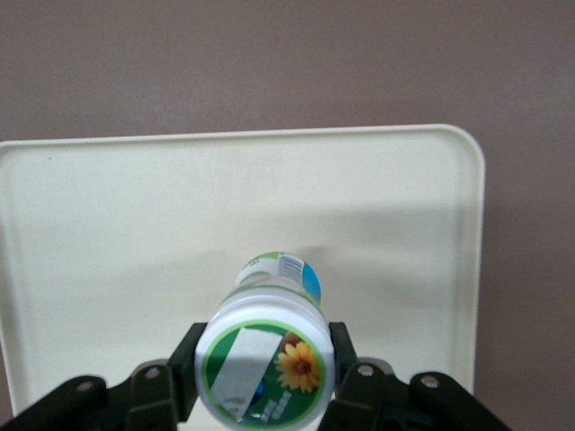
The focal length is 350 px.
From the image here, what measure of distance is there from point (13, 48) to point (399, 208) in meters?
0.32

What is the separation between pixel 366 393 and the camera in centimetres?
9.3

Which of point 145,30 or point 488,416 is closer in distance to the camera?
point 488,416

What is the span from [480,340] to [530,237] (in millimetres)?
93

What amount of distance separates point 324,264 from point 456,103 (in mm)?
158

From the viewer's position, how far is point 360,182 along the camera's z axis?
10.47 inches

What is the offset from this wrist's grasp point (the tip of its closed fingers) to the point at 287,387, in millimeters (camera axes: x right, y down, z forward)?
(8, 10, -27)

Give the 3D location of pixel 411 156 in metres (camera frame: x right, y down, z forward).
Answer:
(0.091, -0.045, 0.262)

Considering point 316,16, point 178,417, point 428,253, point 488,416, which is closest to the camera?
point 488,416

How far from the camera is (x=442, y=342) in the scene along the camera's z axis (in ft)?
0.93

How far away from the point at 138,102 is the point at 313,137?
0.14 metres

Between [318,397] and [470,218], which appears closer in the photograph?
[318,397]

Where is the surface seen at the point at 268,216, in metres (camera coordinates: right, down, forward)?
(-0.018, 0.001, 0.272)

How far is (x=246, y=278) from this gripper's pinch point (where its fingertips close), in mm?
31

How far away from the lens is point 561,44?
9.79 inches

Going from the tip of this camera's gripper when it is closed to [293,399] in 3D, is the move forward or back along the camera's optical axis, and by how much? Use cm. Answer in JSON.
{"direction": "back", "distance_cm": 2.6}

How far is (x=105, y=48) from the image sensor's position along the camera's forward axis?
0.847 ft

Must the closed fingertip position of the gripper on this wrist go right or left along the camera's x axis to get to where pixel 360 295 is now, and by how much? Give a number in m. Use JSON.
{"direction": "right", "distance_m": 0.066}

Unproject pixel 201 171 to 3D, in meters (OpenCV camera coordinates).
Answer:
(-0.070, -0.035, 0.268)

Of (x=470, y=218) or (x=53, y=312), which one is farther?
(x=53, y=312)

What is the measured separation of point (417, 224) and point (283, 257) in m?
0.13

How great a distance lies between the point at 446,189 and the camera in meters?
0.26

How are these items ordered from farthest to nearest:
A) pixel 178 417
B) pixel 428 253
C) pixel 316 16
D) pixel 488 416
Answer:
pixel 428 253, pixel 316 16, pixel 178 417, pixel 488 416

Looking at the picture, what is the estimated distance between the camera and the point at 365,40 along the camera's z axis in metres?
0.25

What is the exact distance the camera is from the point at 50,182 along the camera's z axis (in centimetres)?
27.3

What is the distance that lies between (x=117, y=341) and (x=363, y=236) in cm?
22.5

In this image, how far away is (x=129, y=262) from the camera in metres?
0.28
